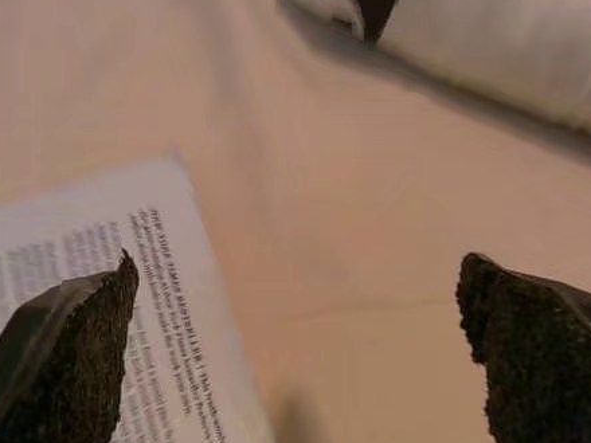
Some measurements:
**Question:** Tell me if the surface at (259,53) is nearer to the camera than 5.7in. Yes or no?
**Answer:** no

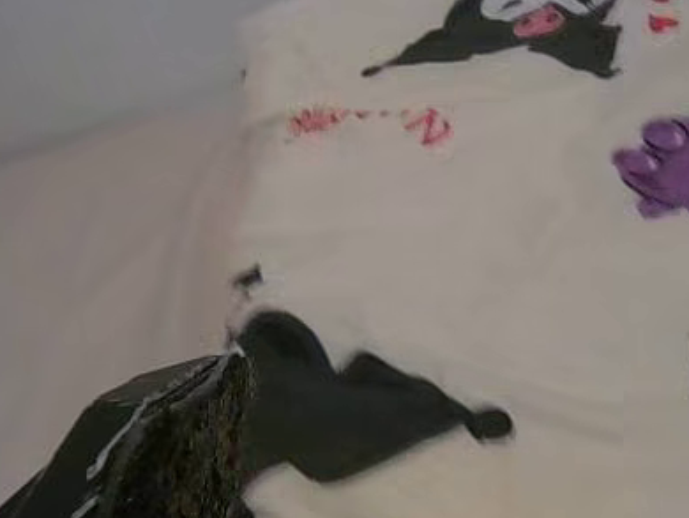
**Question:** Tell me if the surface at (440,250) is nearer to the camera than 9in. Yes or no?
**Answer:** no

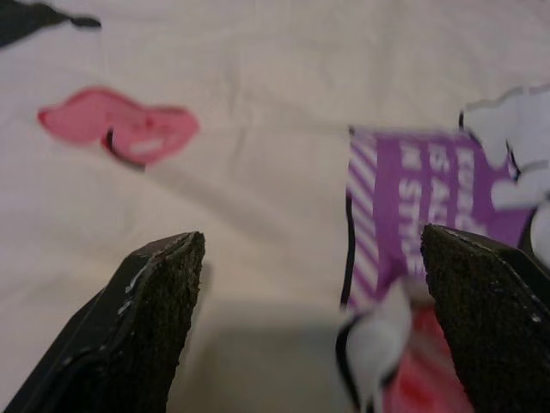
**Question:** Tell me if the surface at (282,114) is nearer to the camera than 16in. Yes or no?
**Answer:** yes

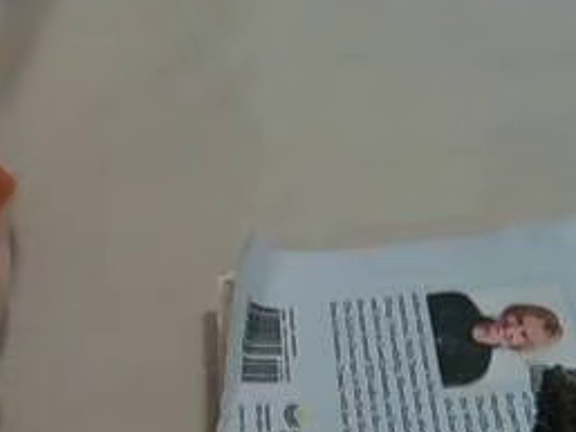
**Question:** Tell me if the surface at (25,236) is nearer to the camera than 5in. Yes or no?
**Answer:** no

